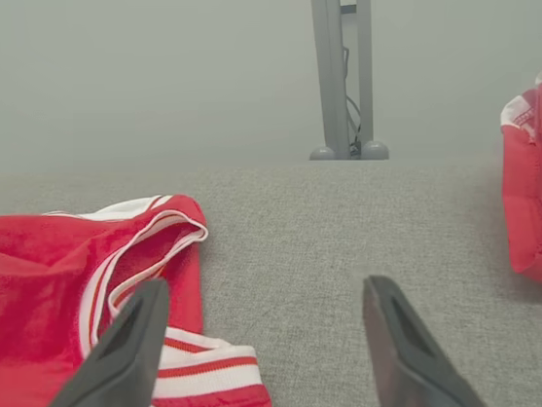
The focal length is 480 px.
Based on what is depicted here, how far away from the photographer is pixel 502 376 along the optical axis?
0.194 m

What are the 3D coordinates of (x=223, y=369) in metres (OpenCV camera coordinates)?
(-0.018, 0.065, 0.186)

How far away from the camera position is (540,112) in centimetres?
28.3

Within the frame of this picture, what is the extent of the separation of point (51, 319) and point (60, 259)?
4.0 cm

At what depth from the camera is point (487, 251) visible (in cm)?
26.3

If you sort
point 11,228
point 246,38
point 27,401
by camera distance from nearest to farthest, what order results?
1. point 27,401
2. point 11,228
3. point 246,38

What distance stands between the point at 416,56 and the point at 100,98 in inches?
18.82

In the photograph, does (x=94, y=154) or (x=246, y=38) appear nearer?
(x=246, y=38)

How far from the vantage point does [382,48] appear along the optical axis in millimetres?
651

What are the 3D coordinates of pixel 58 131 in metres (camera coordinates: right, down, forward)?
(-0.360, -0.120, 0.814)

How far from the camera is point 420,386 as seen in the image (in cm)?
7.8

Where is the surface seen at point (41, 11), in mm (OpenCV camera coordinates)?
(-337, -282, 702)

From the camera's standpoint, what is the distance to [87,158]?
831 mm

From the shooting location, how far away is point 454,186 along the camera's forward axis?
1.108 feet

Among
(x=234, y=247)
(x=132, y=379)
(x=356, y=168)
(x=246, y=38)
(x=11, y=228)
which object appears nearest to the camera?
(x=132, y=379)

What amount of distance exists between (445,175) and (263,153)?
43.2 cm

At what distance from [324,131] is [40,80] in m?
0.459

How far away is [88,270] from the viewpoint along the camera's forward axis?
0.843ft

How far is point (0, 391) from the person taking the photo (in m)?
0.179

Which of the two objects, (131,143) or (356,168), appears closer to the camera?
(356,168)

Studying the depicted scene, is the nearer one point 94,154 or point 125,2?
point 125,2

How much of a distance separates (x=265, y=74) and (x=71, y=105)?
0.329 meters

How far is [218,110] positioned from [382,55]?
0.250 meters
